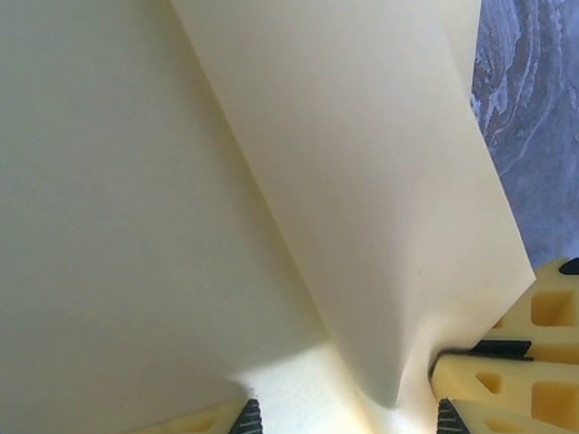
### Any idea how far point 286,34 is from the sheet at 116,185?
about 3.2 cm

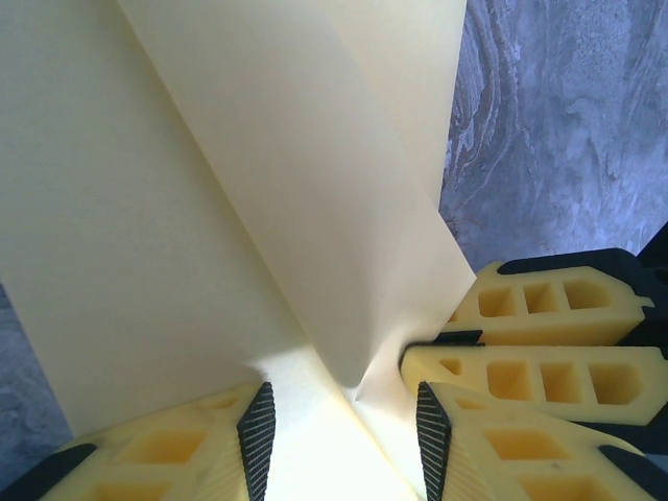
### Any idea how far the paper at 210,209 is from point 509,86?
about 10.4 cm

